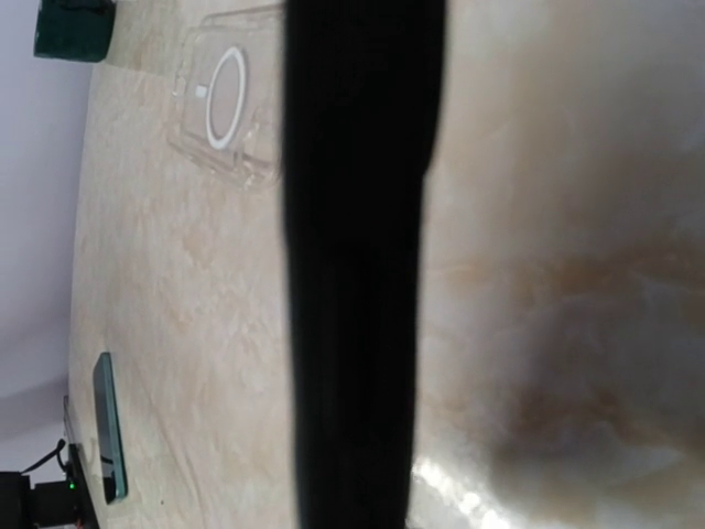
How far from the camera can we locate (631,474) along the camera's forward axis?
0.106 meters

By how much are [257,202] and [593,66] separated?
17.0 cm

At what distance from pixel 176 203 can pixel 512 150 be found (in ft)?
0.882

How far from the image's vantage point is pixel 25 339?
32.32 inches

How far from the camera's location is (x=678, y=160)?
10.1 cm

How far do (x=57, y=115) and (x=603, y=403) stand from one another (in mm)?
839

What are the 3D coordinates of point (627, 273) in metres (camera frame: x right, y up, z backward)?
(0.058, -0.002, -0.110)

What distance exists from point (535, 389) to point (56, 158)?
82.3 centimetres

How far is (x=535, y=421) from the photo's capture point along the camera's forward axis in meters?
0.128

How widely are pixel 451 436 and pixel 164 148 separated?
313 millimetres

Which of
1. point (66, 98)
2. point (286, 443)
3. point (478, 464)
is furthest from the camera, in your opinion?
point (66, 98)

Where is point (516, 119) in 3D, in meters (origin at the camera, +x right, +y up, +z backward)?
(0.042, 0.036, -0.135)

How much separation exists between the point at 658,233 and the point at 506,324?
0.147 ft

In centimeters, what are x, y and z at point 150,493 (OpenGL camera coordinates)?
(-15.6, -18.1, -41.3)

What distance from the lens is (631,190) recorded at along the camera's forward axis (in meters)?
0.109

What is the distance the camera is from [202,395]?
0.311 meters

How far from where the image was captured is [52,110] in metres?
0.749

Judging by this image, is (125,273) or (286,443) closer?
(286,443)

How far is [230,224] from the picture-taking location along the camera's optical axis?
11.05 inches

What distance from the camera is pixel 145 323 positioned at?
1.361 feet

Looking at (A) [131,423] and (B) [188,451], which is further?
(A) [131,423]

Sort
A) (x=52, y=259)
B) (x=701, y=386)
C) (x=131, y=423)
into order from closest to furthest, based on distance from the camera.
(x=701, y=386) < (x=131, y=423) < (x=52, y=259)
